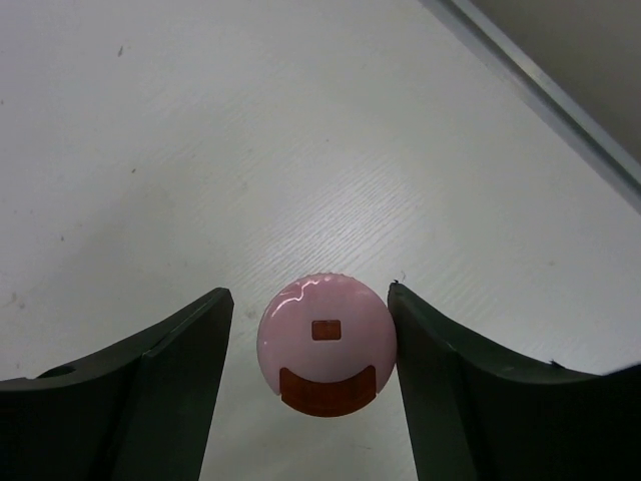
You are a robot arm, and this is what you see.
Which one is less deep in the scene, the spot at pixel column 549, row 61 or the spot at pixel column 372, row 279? The spot at pixel column 372, row 279 is closer to the camera.
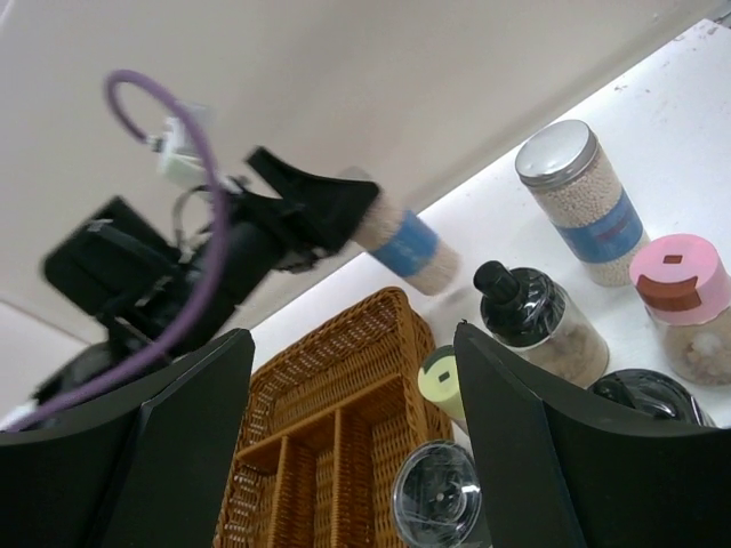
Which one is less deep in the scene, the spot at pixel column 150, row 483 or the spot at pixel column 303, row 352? The spot at pixel column 150, row 483 is closer to the camera.
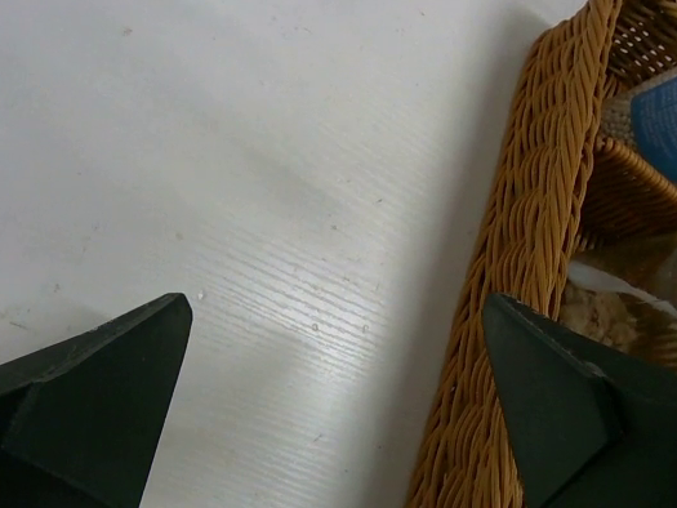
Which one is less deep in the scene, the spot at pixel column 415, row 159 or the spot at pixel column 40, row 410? The spot at pixel column 40, row 410 is closer to the camera.
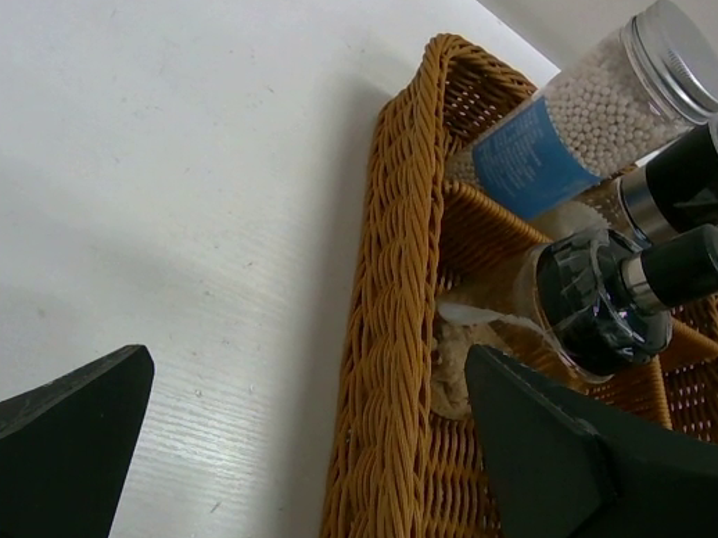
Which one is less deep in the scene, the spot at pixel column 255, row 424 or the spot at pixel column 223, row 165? The spot at pixel column 255, row 424 is closer to the camera.
